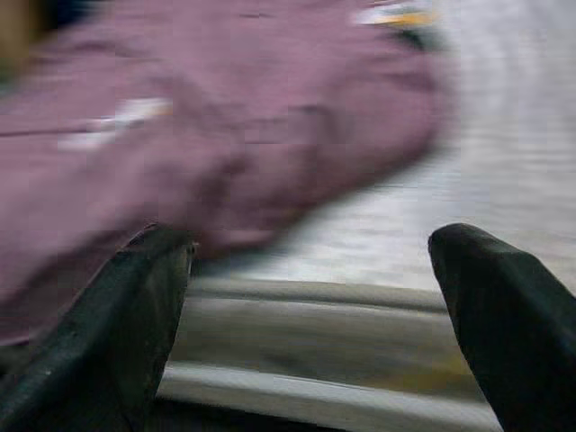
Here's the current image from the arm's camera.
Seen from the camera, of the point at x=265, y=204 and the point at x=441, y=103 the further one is the point at x=441, y=103.
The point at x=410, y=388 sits 21.3 centimetres from the camera.
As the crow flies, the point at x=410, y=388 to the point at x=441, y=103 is 19.4 centimetres.
